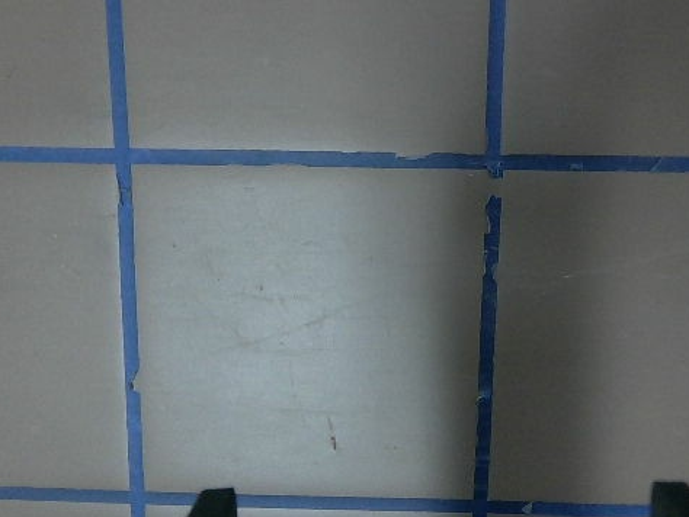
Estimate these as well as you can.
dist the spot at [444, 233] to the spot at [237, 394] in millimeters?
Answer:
179 millimetres
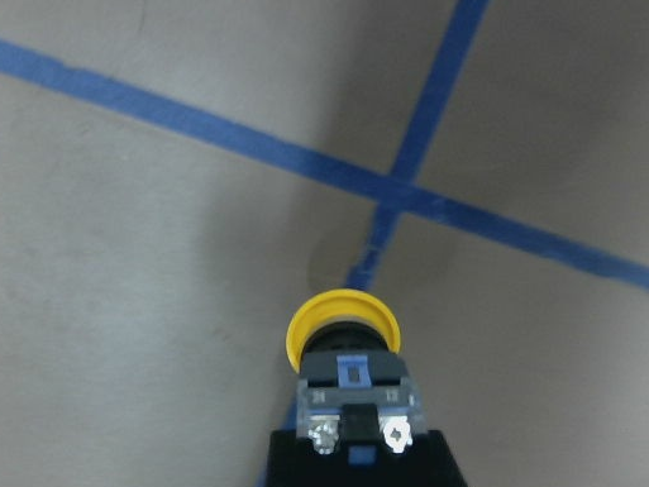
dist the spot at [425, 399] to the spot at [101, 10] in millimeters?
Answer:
193 millimetres
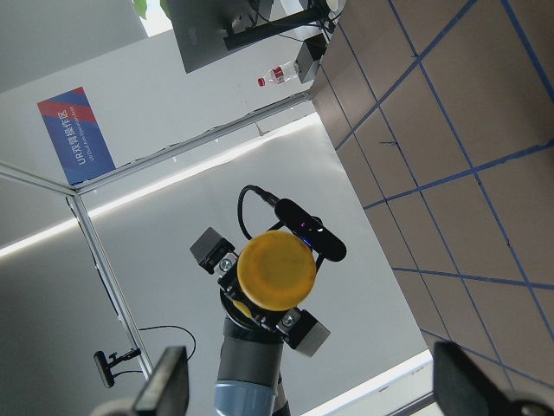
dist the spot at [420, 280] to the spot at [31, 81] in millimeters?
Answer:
2762 millimetres
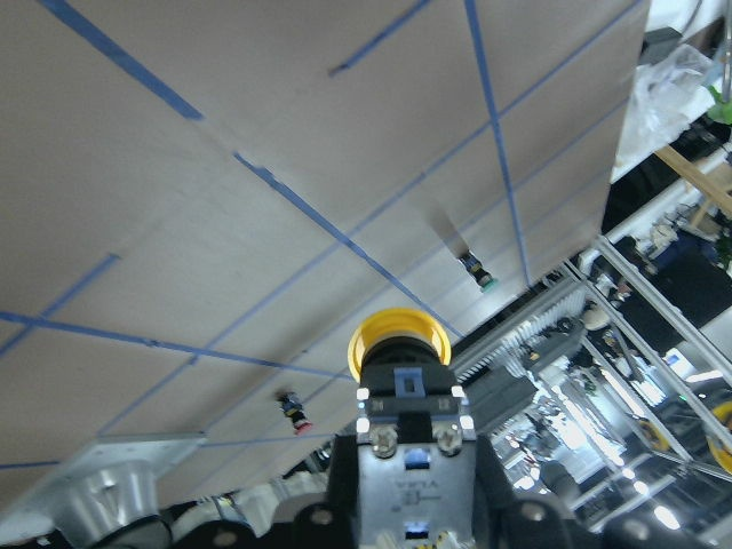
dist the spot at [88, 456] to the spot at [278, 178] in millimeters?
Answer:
505 millimetres
